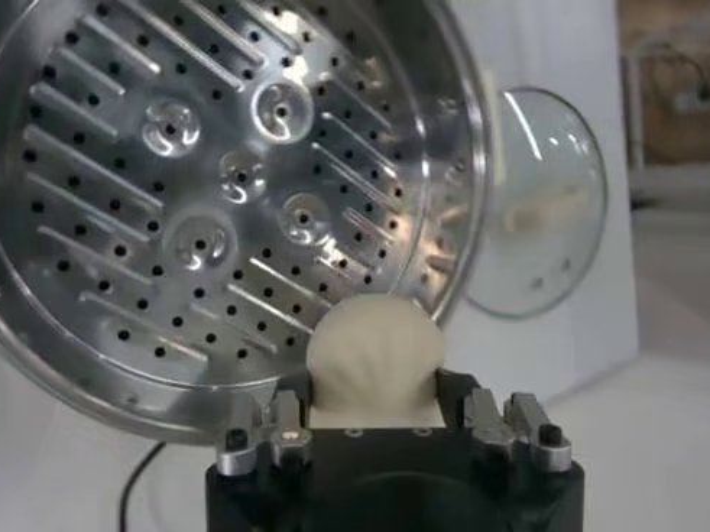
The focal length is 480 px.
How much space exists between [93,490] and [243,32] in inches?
16.50

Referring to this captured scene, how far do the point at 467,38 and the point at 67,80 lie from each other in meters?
0.23

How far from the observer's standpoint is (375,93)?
1.142 feet

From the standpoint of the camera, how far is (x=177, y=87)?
29.2 centimetres

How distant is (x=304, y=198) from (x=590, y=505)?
1.436 feet

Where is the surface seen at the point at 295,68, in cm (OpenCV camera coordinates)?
(-4.0, -13.2, 32.1)

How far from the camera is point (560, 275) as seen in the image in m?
0.64

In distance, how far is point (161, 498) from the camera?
463 millimetres

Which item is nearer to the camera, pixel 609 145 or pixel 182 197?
pixel 182 197

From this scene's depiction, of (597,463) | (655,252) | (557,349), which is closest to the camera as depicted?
(597,463)

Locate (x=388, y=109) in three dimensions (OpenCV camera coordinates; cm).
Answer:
(2.5, -11.6, 35.5)

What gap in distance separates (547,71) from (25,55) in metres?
0.56

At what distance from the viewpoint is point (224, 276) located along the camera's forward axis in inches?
12.61

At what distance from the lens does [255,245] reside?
32.5cm

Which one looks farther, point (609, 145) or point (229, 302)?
point (609, 145)

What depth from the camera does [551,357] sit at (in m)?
0.66

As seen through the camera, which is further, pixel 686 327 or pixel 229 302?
pixel 686 327

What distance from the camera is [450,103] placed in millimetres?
321

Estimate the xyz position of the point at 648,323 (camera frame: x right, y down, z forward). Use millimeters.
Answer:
(513, 100, 824)

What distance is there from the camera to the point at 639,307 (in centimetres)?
88.6

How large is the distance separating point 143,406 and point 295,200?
162 millimetres

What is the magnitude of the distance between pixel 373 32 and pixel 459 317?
0.36 m

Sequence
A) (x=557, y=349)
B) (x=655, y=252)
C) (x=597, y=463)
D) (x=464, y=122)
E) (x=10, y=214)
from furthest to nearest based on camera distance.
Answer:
(x=655, y=252)
(x=557, y=349)
(x=597, y=463)
(x=464, y=122)
(x=10, y=214)
